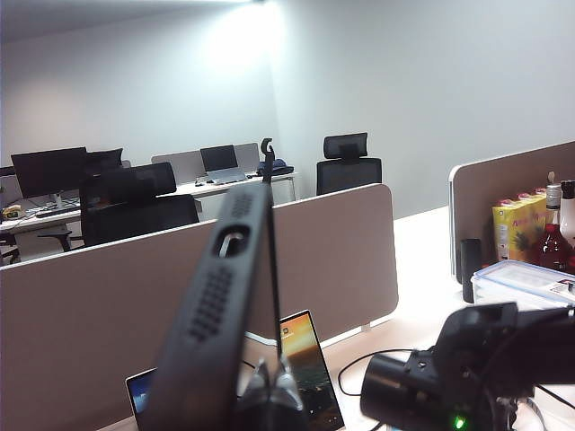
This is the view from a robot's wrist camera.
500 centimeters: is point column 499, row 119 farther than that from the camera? no
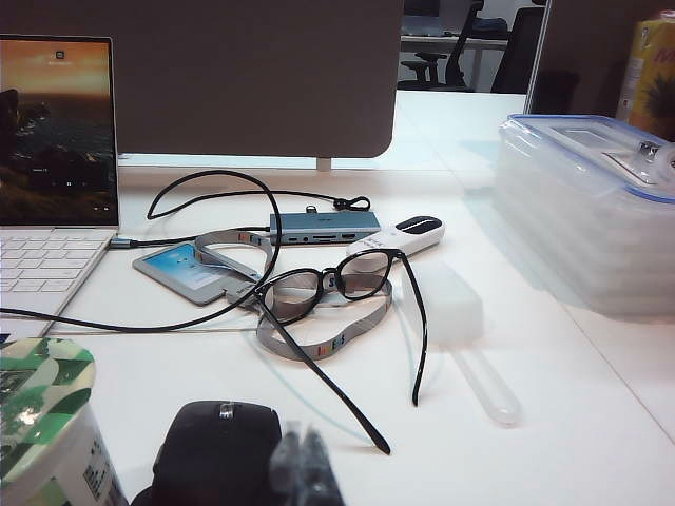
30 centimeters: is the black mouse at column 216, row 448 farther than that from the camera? no
